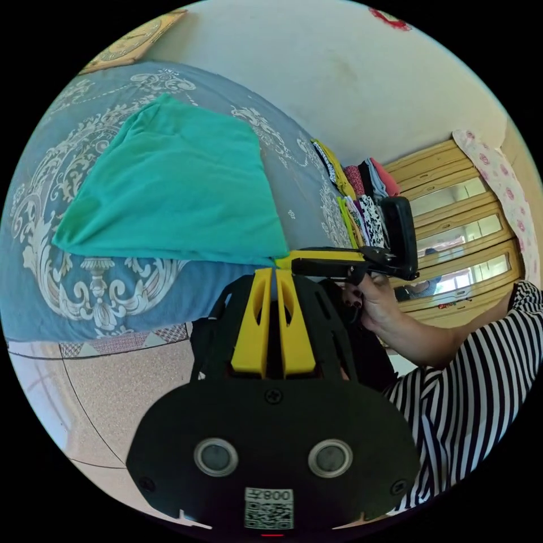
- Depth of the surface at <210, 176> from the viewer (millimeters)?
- Close to 211 mm.
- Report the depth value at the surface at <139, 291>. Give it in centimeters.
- Somewhere near 14.9 cm.
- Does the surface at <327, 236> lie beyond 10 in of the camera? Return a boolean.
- True
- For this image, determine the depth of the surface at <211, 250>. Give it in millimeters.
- Depth: 201 mm.
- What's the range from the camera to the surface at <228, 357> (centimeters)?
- Looks like 6.4 cm.
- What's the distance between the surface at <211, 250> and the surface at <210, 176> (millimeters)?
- Estimated: 125 mm.
